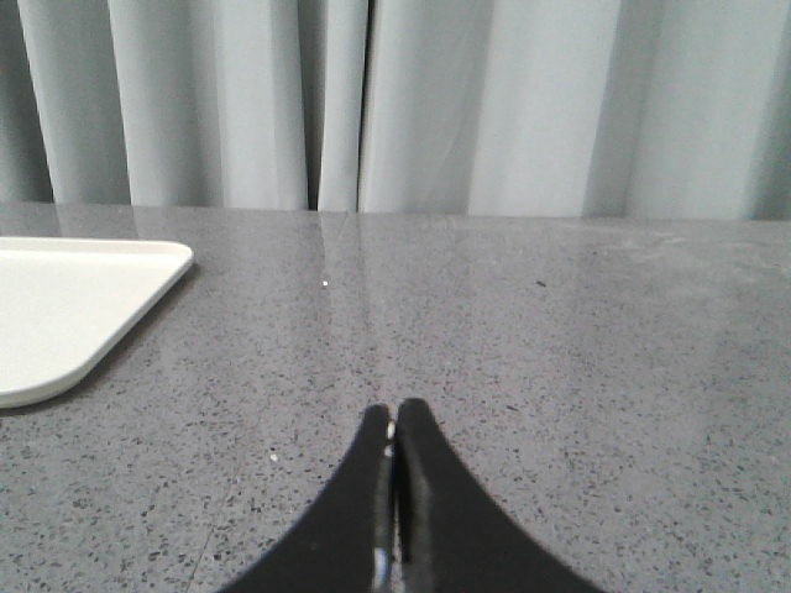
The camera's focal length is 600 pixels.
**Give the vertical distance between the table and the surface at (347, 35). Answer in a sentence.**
It's 0.17 m up.

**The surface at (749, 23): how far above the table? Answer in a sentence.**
It's 0.19 m up.

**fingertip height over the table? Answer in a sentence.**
I'd estimate 0.09 m.

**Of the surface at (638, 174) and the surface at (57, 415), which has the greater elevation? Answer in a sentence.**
The surface at (638, 174) is higher.

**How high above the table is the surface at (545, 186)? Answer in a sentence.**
It's 0.03 m up.

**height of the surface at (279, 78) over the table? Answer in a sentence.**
Its height is 0.13 m.

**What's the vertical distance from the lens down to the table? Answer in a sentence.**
It's 0.17 m up.

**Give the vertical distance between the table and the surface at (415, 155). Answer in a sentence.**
It's 0.06 m up.

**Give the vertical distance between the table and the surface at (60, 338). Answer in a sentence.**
Its height is 0.00 m.

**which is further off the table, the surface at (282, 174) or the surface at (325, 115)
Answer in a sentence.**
It's the surface at (325, 115).

